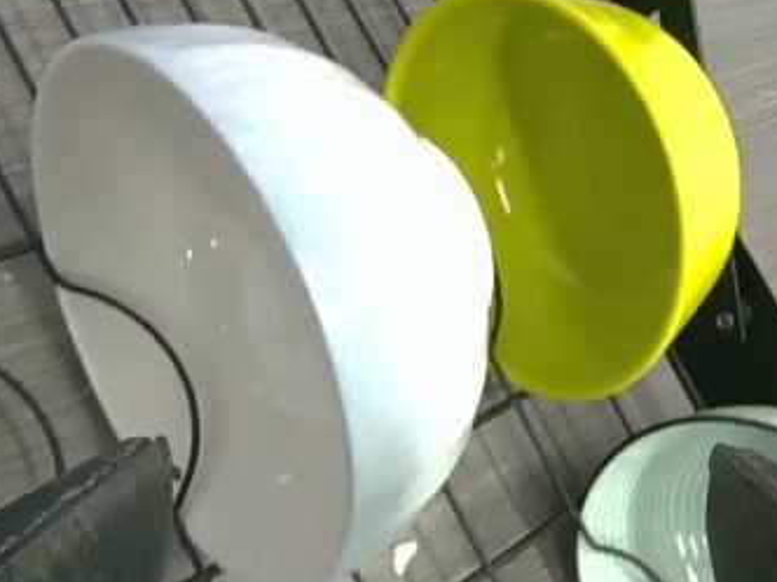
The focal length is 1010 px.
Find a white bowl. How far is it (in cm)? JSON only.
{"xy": [258, 209], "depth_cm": 16.5}
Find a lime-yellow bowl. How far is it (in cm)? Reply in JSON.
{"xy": [546, 85], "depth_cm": 27.4}
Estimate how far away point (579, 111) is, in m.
0.27
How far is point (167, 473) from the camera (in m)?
0.15
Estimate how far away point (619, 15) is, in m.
0.24
